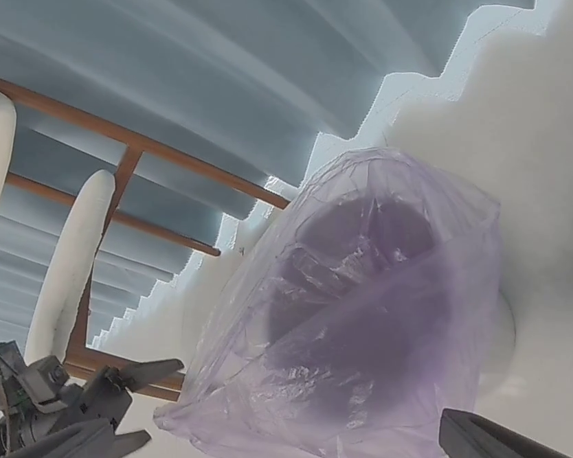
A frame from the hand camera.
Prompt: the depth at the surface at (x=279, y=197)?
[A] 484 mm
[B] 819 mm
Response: [B] 819 mm

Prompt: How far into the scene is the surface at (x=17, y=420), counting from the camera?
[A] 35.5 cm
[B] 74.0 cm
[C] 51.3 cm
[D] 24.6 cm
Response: [D] 24.6 cm

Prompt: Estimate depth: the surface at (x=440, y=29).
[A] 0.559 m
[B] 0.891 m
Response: [A] 0.559 m

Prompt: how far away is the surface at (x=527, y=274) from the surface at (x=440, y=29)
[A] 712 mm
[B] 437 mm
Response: [B] 437 mm

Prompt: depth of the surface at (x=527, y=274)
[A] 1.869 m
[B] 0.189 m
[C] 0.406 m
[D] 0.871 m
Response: [C] 0.406 m

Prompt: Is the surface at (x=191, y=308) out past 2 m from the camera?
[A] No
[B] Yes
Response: [A] No

